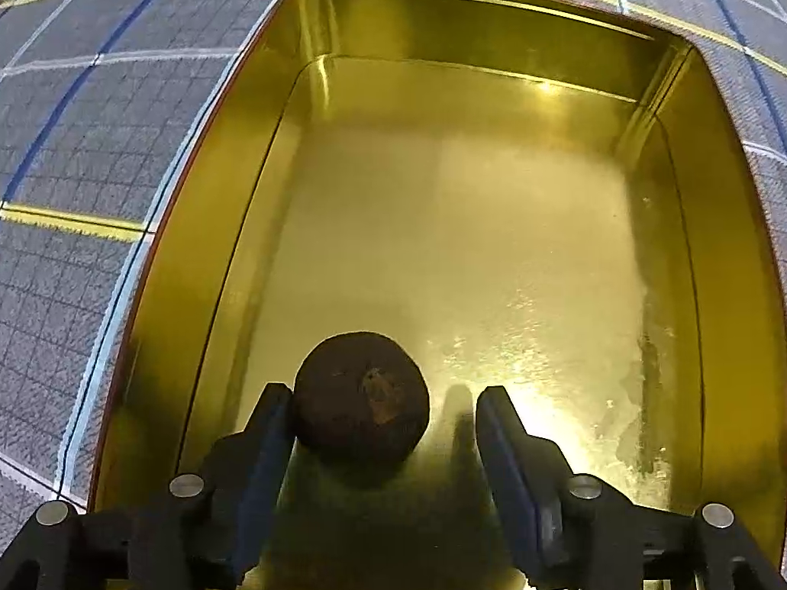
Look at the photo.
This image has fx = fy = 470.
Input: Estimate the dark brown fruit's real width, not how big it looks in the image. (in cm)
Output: 3.6 centimeters
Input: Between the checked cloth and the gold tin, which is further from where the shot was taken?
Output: the checked cloth
